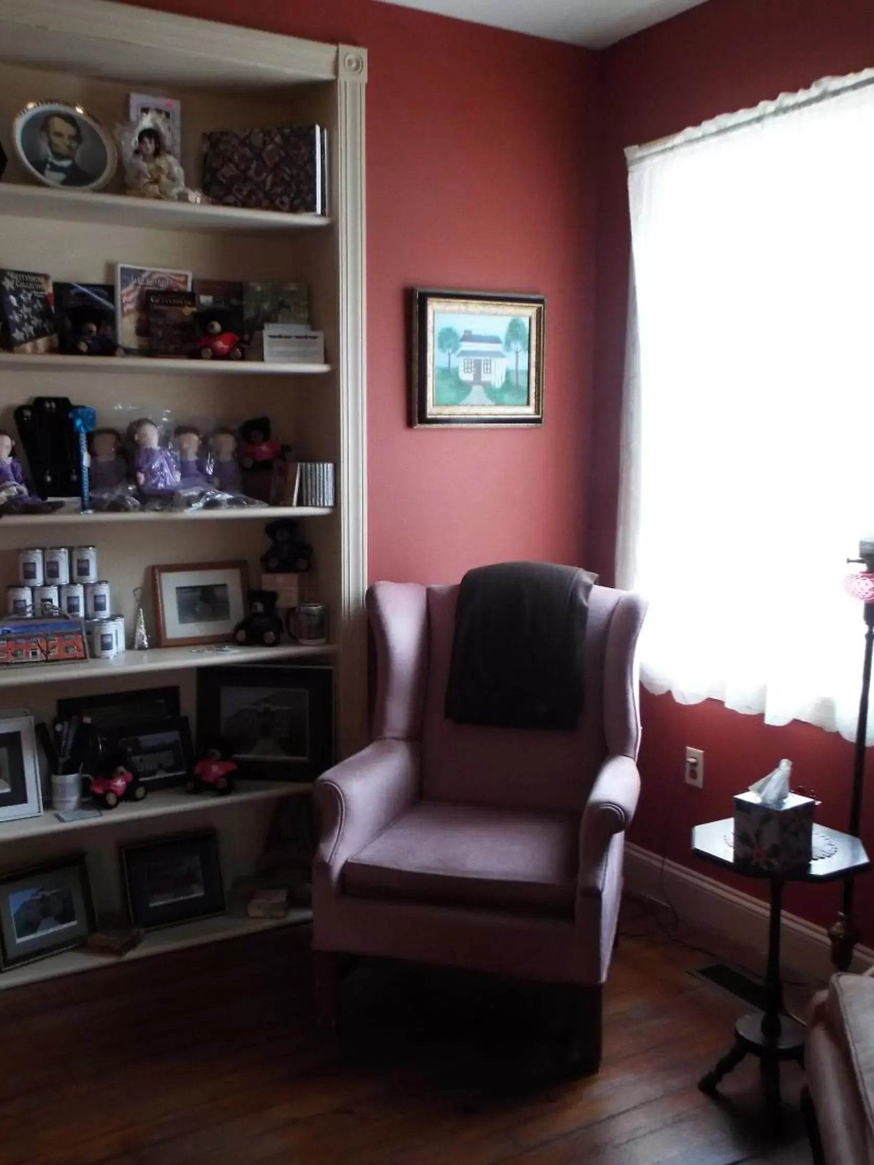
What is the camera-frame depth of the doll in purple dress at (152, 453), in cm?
290.6
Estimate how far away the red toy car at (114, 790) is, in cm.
287.1
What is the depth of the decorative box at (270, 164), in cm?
291.8
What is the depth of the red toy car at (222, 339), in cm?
290.0
